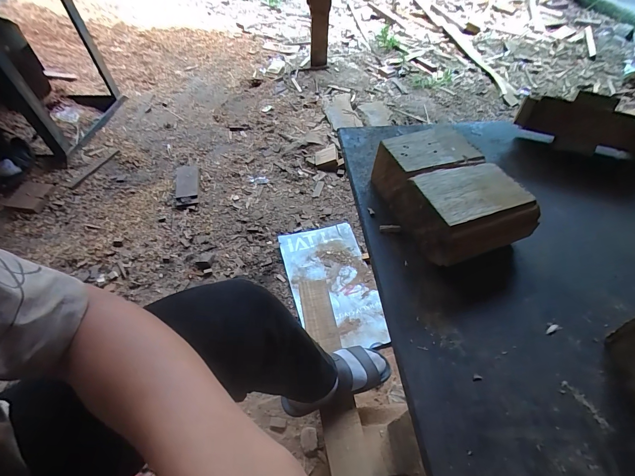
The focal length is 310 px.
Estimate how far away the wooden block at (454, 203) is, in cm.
23.3
